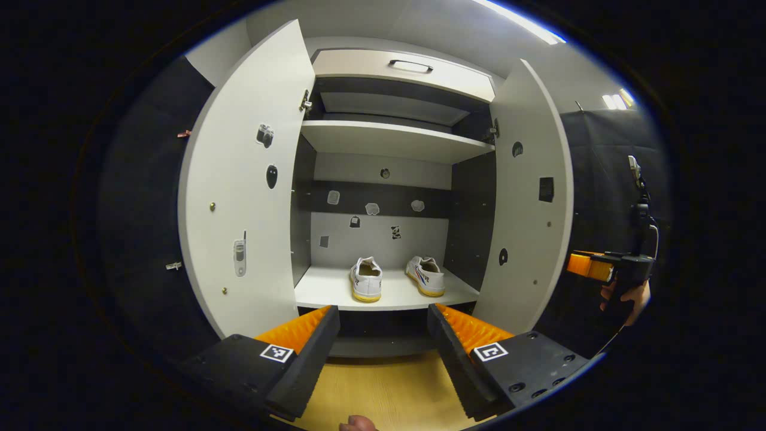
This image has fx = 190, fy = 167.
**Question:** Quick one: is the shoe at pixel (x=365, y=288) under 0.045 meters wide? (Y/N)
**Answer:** N

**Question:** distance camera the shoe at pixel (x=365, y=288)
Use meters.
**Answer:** It's about 0.418 meters away.

